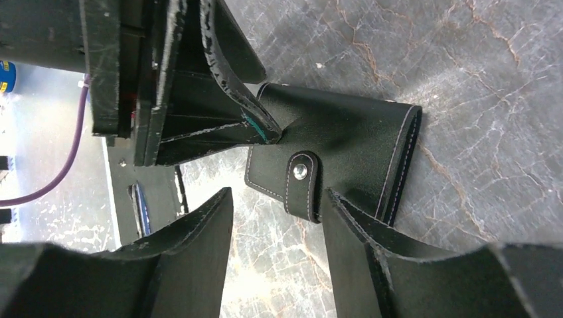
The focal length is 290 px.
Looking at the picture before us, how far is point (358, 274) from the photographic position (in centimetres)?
7.8

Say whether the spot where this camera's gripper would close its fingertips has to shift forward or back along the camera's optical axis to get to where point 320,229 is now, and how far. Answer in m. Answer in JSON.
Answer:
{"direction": "forward", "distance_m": 0.039}

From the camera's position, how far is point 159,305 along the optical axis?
0.061m

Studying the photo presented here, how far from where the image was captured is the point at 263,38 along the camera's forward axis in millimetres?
220

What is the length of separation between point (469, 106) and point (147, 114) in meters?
0.151

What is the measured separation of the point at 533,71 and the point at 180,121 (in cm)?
16.6

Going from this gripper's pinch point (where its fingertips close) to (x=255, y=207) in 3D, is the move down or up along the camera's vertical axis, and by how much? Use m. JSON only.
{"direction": "down", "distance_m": 0.020}

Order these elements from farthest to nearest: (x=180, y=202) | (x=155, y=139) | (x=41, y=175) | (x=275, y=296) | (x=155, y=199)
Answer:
1. (x=41, y=175)
2. (x=155, y=199)
3. (x=180, y=202)
4. (x=275, y=296)
5. (x=155, y=139)

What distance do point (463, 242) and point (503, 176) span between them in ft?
0.124

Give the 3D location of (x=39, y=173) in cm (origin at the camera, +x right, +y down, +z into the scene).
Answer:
(-40.3, 2.2, 47.6)

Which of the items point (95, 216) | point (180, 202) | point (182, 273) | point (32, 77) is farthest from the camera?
point (32, 77)

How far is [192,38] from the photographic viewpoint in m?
0.105

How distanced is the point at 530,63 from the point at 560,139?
0.121 ft

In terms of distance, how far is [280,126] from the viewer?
7.34 inches

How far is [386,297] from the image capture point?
0.060 meters

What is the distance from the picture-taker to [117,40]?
0.097 m

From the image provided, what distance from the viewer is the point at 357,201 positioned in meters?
0.154

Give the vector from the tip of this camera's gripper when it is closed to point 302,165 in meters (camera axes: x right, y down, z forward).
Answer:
(0.015, -0.013, 0.022)

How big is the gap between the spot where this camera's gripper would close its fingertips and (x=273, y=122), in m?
0.043

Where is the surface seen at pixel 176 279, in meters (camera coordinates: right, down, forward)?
(-0.024, 0.028, 0.066)

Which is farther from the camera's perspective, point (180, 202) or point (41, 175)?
point (41, 175)

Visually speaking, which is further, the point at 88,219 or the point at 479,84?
the point at 88,219

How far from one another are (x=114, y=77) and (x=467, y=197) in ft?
0.553

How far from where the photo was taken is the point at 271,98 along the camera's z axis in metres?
0.193

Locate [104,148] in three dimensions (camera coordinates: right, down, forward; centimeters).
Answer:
(-21.5, -1.4, 35.0)

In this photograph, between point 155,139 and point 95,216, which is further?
point 95,216

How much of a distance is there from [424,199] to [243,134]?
10.6 cm
